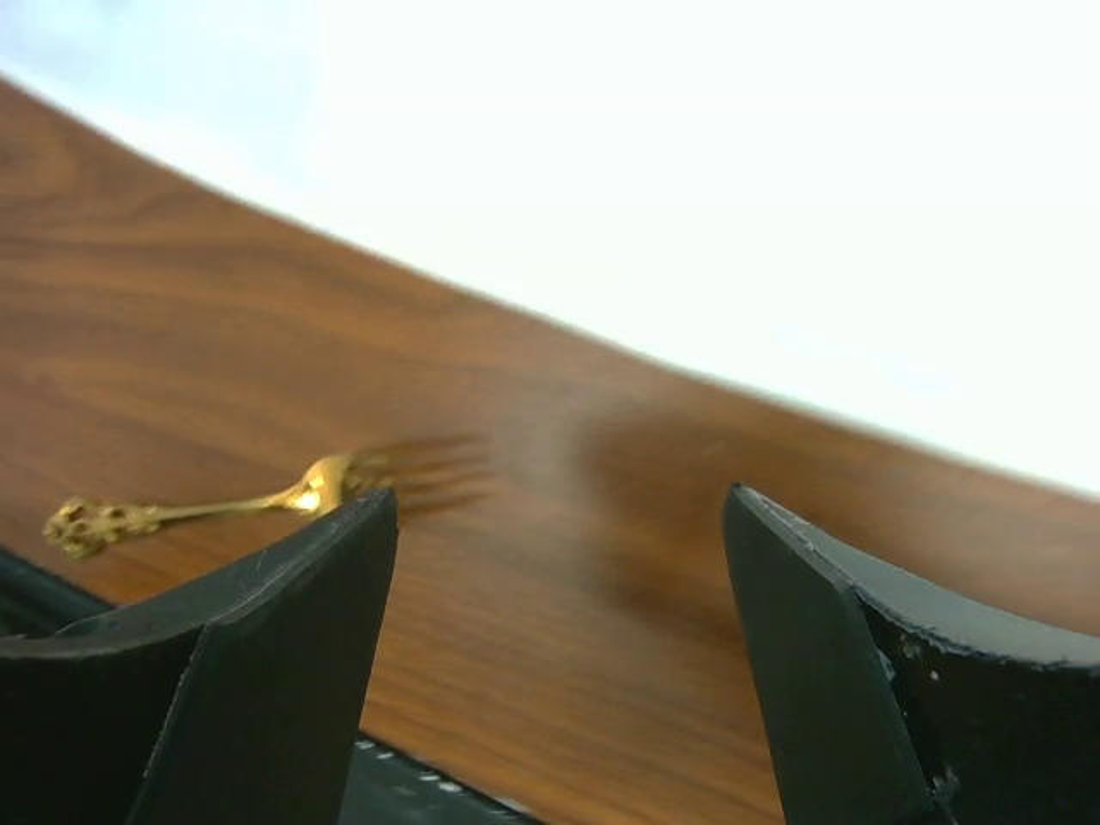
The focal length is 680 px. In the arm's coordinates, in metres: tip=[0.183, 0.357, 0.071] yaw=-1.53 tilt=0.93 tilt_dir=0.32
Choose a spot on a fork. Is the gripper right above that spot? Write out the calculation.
Fork: at (430, 471)
Spot straight below the gripper: (621, 485)
Error right in the image ≈ -0.064 m
Error up in the image ≈ 0.004 m
Image right, in the arm's axes = (cos(yaw), sin(yaw)) = (cos(-1.53), sin(-1.53)) = (0.041, -0.999)
Image up, in the arm's axes = (-sin(yaw), cos(yaw)) = (0.999, 0.041)
Move = error right × image right + error up × image up = -0.064 × (0.041, -0.999) + 0.004 × (0.999, 0.041) = (0.001, 0.064) m
Target = tip + move = (0.183, 0.357) + (0.001, 0.064) = (0.184, 0.421) m
Distance to move = √(0.001² + 0.064²) = 0.064 m
Lined up (within 0.02 m)? 0.064 ≥ 0.02, so no
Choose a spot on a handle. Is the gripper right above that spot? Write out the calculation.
Handle: at (86, 525)
Spot straight below the gripper: (621, 485)
Error right in the image ≈ -0.231 m
Error up in the image ≈ -0.023 m
Image right, in the arm's axes = (cos(yaw), sin(yaw)) = (cos(-1.53), sin(-1.53)) = (0.041, -0.999)
Image up, in the arm's axes = (-sin(yaw), cos(yaw)) = (0.999, 0.041)
Move = error right × image right + error up × image up = -0.231 × (0.041, -0.999) + (-0.023) × (0.999, 0.041) = (-0.032, 0.230) m
Target = tip + move = (0.183, 0.357) + (-0.032, 0.230) = (0.151, 0.587) m
Distance to move = √((-0.032)² + 0.230²) = 0.232 m
Lined up (within 0.02 m)? 0.232 ≥ 0.02, so no
